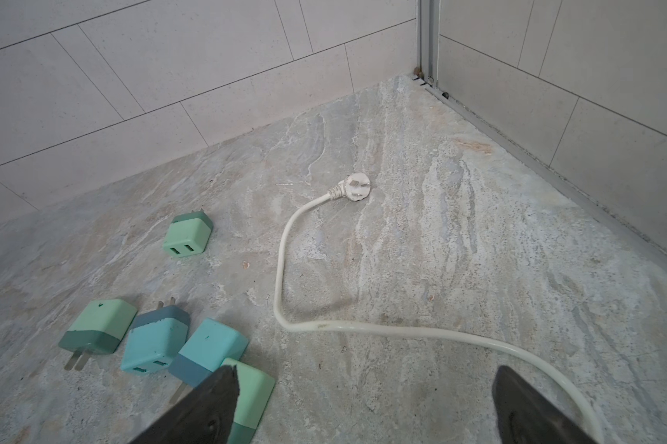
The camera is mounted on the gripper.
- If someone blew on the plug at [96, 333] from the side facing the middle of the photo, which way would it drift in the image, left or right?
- Left
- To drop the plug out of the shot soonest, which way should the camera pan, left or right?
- Right
